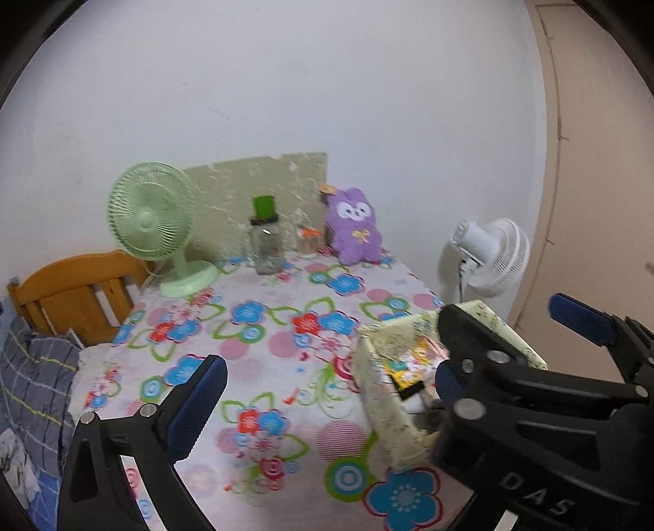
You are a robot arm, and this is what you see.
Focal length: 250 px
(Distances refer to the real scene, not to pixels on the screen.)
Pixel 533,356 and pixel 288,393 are 12.7 in apart.
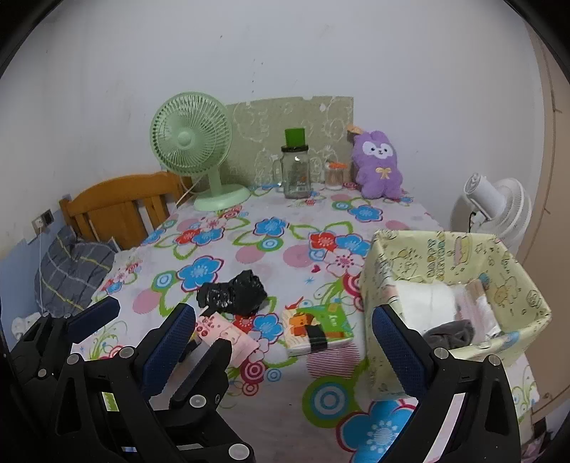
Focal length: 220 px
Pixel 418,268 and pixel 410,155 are 22.2 in apart.
